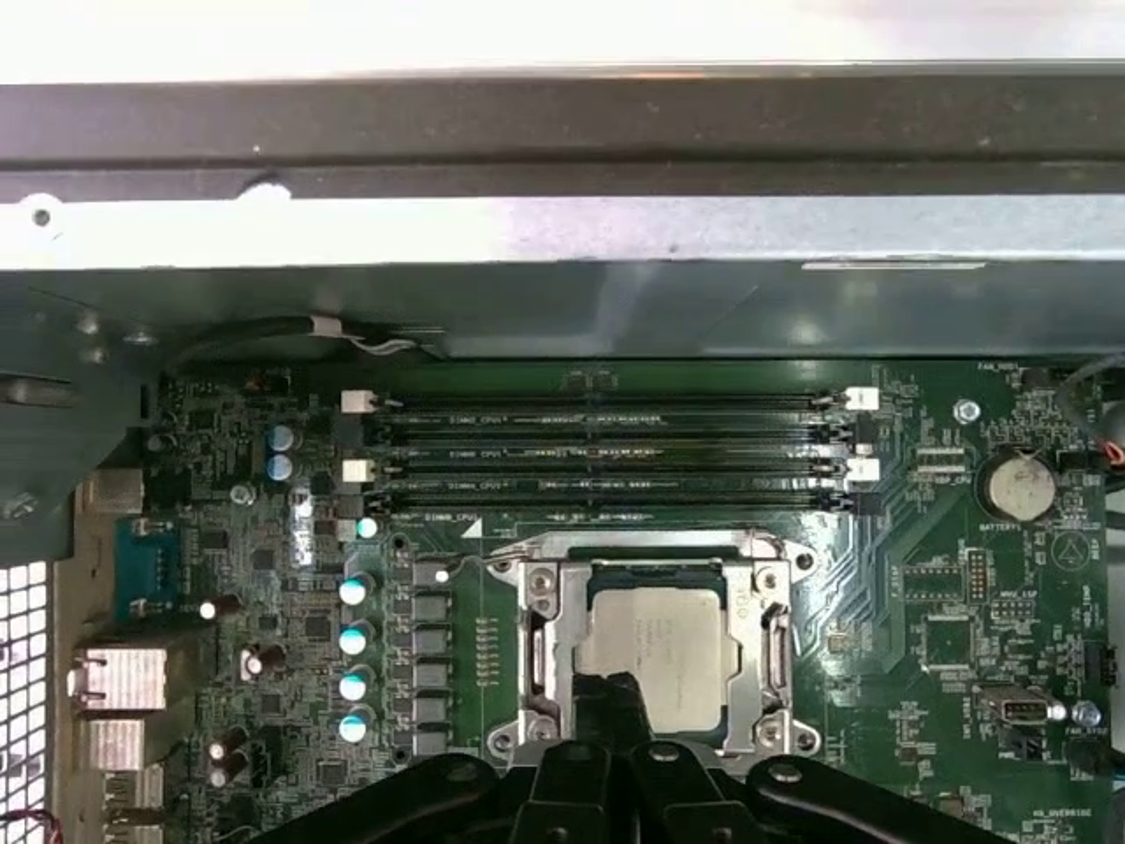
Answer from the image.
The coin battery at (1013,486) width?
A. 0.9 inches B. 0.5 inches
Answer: A. 0.9 inches
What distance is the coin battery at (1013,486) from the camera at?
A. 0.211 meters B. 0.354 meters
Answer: A. 0.211 meters
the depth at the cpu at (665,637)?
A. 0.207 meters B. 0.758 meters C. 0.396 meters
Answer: A. 0.207 meters
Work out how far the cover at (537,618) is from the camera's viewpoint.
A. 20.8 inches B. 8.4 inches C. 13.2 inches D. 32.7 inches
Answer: B. 8.4 inches
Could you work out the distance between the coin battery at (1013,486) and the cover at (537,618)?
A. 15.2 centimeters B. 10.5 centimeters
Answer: A. 15.2 centimeters
